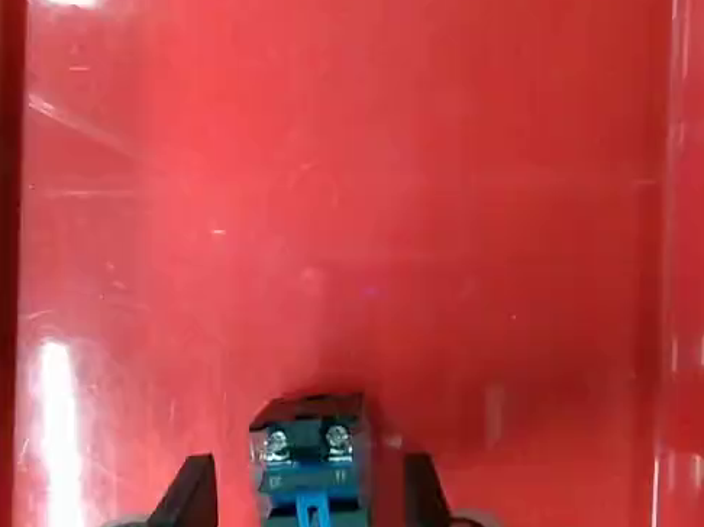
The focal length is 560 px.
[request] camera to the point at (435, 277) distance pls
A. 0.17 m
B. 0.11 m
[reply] A
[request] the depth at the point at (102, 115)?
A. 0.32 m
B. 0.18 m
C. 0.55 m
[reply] B
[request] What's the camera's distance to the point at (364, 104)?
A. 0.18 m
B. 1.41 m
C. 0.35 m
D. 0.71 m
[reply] A
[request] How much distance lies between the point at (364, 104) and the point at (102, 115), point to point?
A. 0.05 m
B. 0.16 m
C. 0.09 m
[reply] C
